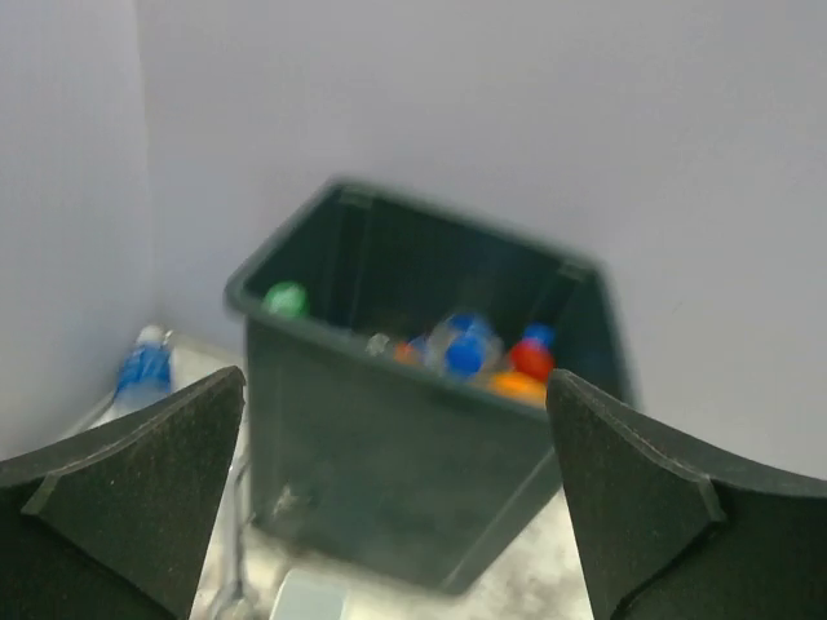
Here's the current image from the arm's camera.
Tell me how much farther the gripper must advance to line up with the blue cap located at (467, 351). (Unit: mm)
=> 181 millimeters
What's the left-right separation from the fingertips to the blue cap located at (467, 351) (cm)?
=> 5.0 centimeters to the right
